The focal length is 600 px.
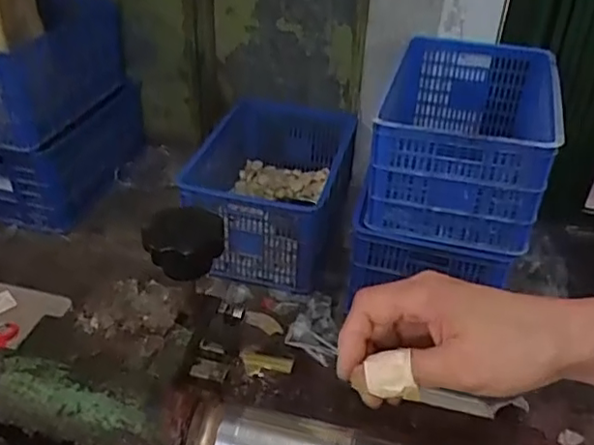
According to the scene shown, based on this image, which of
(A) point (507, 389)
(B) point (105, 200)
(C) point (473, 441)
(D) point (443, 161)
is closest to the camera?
(A) point (507, 389)

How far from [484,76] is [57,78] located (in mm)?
1296

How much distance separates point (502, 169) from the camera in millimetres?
1327

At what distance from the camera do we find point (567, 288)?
187.8 centimetres

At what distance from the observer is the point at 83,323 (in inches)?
15.45

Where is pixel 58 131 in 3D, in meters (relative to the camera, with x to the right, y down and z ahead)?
(-0.733, -0.281, 1.849)

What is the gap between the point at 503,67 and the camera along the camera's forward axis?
5.718 ft

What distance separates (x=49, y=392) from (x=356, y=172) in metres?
1.76

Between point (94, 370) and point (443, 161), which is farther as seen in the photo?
point (443, 161)

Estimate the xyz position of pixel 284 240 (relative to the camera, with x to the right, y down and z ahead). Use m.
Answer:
(-0.033, 0.049, 1.652)

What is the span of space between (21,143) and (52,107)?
0.18 metres

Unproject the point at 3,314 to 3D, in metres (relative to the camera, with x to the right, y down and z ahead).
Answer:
(-0.590, 0.186, 1.209)

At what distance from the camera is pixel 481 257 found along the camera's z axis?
4.780ft

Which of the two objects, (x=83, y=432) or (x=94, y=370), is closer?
(x=83, y=432)

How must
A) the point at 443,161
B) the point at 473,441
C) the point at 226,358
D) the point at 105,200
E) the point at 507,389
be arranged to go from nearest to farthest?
1. the point at 507,389
2. the point at 473,441
3. the point at 226,358
4. the point at 443,161
5. the point at 105,200

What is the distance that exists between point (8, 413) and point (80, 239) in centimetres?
160.7

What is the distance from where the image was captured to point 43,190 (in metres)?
1.81

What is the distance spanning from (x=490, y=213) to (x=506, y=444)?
1.14m

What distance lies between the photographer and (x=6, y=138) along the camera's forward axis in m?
1.70

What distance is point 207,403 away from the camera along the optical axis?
0.30 metres

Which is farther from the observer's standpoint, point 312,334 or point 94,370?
point 312,334

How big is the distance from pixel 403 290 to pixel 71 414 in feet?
0.57

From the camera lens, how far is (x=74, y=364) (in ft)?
1.21
